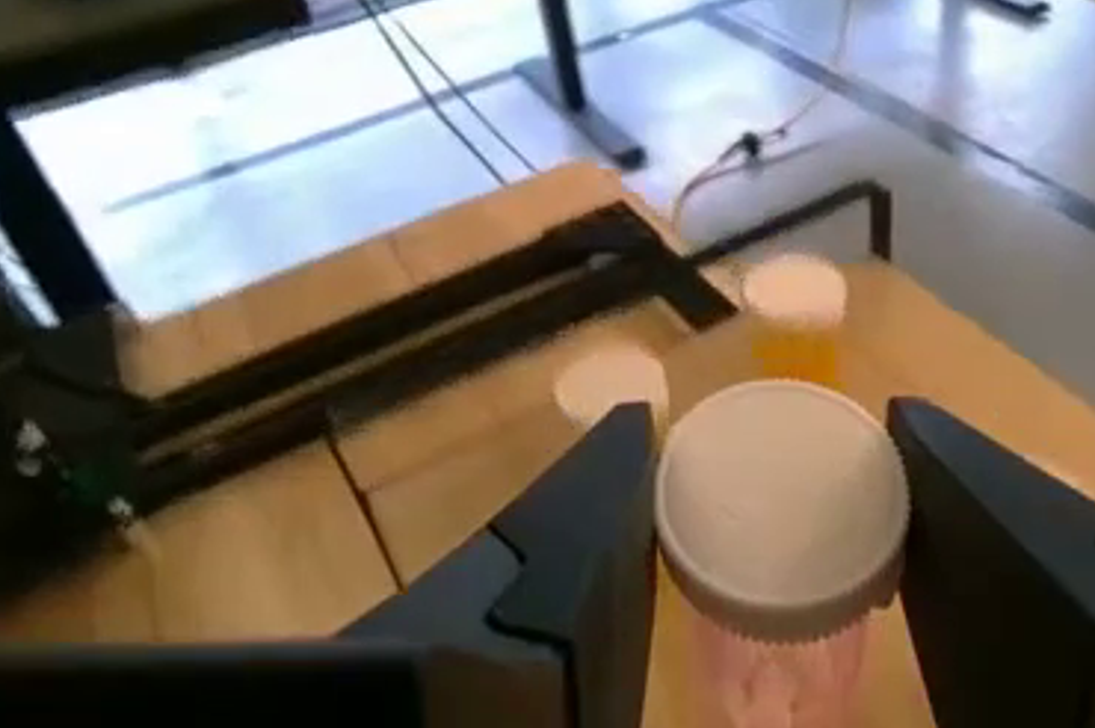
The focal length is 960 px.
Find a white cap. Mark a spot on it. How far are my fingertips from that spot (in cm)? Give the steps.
Where the fingertips would meet: pixel (781, 438), depth ≈ 10.9 cm
White cap: pixel (782, 472), depth ≈ 9.5 cm
Ahead = object depth - fingertip depth = 9.5 - 10.9 = -1.4 cm
Right of the fingertips ≈ -0.1 cm
Down from the fingertips ≈ 0.1 cm
Distance = √(ahead² + right² + down²) = √((-1.4)² + (-0.1)² + 0.1²) = 1.4 cm
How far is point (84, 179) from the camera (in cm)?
276.1
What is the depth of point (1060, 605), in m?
0.063
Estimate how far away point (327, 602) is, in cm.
44.3
